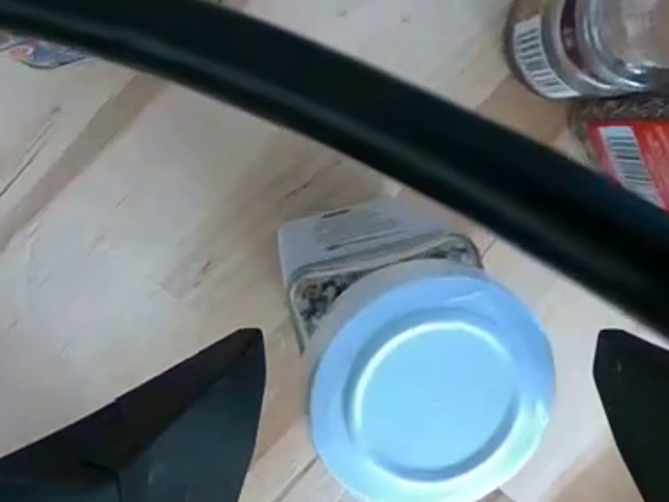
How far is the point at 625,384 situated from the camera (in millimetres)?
91

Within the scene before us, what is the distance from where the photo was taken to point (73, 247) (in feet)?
0.627

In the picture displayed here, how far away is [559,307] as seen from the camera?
0.710 feet

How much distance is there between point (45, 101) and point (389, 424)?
0.489 ft

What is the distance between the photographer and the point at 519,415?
0.100 metres

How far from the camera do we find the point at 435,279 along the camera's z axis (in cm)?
9.5

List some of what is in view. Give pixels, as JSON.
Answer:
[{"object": "small clear jar", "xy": [618, 13]}]

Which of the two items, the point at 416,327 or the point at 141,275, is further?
the point at 141,275

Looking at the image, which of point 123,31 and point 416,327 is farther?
point 416,327

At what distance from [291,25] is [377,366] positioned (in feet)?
0.427

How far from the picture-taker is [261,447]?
213mm

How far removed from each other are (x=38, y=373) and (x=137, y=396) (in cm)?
14.1

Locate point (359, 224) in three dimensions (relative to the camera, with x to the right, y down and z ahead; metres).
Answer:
(0.007, -0.007, 0.150)

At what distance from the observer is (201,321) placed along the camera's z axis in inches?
7.90

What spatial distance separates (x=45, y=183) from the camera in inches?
7.33

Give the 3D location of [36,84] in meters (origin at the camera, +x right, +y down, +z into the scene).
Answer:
(-0.090, -0.050, 0.180)

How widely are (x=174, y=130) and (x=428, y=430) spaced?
0.431ft

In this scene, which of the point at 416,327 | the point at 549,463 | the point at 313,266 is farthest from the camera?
the point at 549,463
